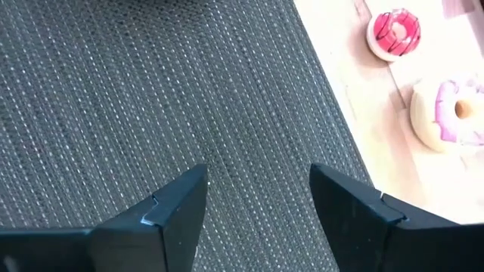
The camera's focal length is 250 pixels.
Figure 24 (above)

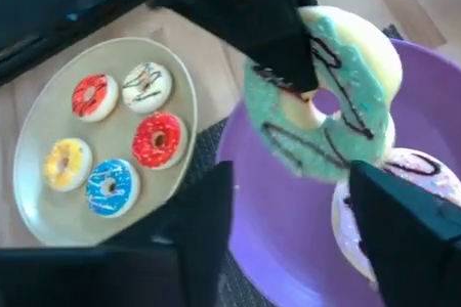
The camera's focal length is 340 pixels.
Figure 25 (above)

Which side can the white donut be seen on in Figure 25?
right
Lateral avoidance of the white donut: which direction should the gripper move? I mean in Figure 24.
left
